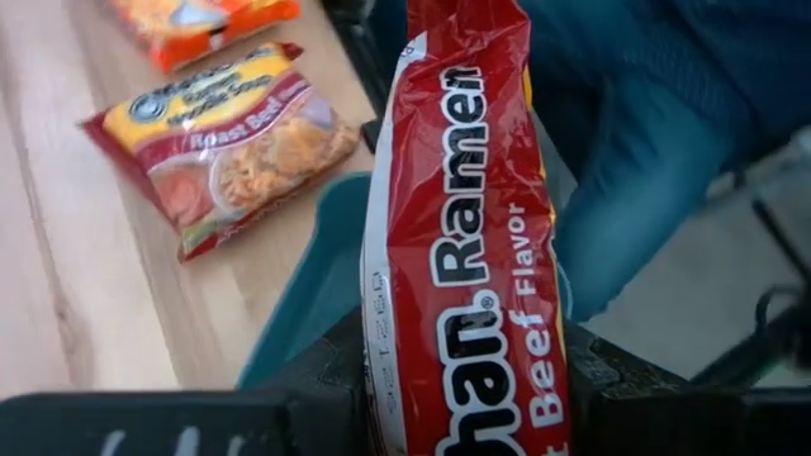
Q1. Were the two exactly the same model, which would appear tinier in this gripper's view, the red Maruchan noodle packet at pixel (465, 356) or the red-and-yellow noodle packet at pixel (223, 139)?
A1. The red-and-yellow noodle packet.

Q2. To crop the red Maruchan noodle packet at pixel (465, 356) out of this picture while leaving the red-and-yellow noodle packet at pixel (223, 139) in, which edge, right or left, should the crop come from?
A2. Right.

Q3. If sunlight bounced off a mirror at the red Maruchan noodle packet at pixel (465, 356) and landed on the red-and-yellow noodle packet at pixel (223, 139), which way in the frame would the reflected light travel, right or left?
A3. Left.

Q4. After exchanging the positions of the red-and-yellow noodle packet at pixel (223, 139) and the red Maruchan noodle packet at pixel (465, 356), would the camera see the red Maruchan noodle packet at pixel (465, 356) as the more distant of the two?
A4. Yes.

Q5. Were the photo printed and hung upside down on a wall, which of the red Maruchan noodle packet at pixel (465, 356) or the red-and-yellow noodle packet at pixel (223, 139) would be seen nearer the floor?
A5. The red-and-yellow noodle packet.

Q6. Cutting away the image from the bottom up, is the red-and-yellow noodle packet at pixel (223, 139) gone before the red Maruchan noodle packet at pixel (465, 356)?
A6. No.

